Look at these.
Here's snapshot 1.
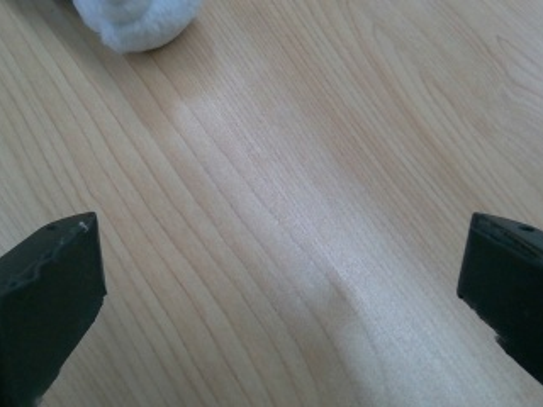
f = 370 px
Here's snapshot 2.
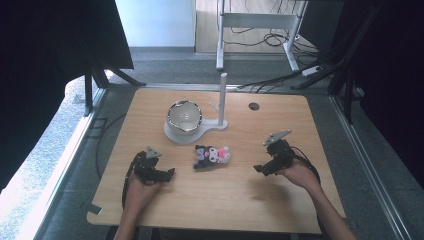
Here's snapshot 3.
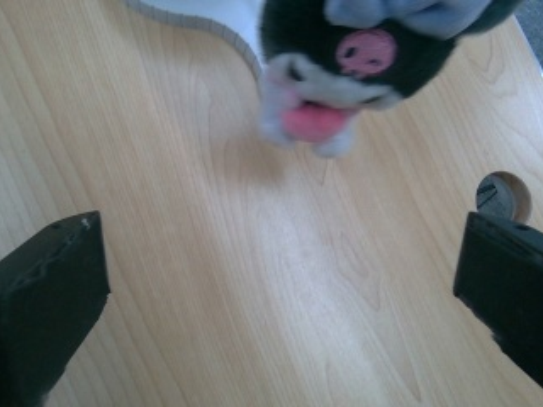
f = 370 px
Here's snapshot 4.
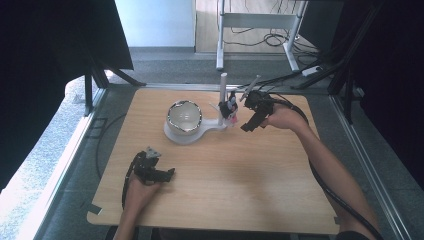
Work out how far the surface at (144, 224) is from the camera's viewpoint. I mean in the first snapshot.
14.9 centimeters
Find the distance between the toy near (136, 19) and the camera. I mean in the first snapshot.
14.6 centimeters
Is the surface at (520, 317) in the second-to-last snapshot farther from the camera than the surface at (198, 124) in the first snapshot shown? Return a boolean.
false
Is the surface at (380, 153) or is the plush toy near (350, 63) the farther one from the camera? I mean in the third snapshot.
the surface at (380, 153)
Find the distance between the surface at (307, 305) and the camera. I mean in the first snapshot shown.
14.6 centimeters
